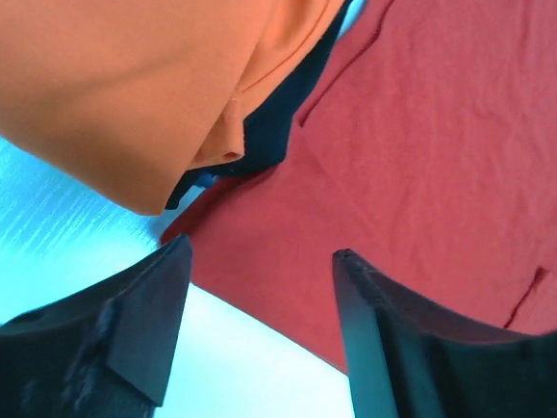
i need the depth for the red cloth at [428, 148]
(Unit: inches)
10.7
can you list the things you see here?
there's an orange folded fabric, a red fabric, a bit of dark fabric, a light surface and two dark gripper fingers.
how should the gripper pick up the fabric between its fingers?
pinch a fold or edge gently
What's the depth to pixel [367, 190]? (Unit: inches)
9.9
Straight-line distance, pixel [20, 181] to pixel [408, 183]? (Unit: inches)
9.1
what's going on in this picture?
a gripper's two dark fingers are pointed at some colorful fabric lying on a pale blue-white surface.
